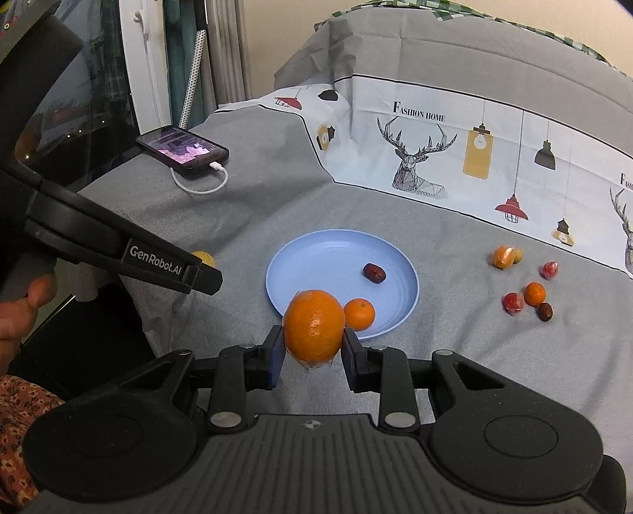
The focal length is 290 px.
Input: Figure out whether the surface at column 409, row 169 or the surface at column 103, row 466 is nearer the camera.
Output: surface at column 103, row 466
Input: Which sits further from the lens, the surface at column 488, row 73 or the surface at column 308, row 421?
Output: surface at column 488, row 73
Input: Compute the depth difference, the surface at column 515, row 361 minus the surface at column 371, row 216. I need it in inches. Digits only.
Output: -9.6
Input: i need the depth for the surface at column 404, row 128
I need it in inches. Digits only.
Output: 24.5
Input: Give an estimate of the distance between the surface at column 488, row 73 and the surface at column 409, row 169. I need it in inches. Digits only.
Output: 12.8
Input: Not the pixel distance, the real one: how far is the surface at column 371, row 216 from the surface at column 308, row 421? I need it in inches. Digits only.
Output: 19.7
